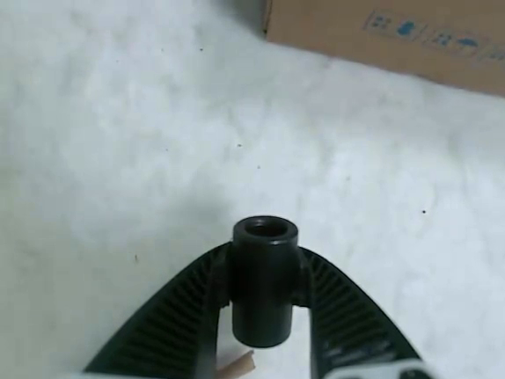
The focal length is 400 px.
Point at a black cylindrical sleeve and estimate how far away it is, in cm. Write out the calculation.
Location: (265, 268)
Edge pixels: (263, 348), (268, 216)
Size in pixels = sqrt((268 - 263)**2 + (348 - 216)**2) = 132 px
Real size ~ 4.0 cm
Depth = focal length * real size / size in pixels = 400 * 4.0 / 132 = 12.1 cm
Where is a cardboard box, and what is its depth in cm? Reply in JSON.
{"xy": [334, 21], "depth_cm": 13.5}
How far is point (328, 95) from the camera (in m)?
0.155
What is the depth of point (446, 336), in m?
0.147
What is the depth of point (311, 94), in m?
0.154
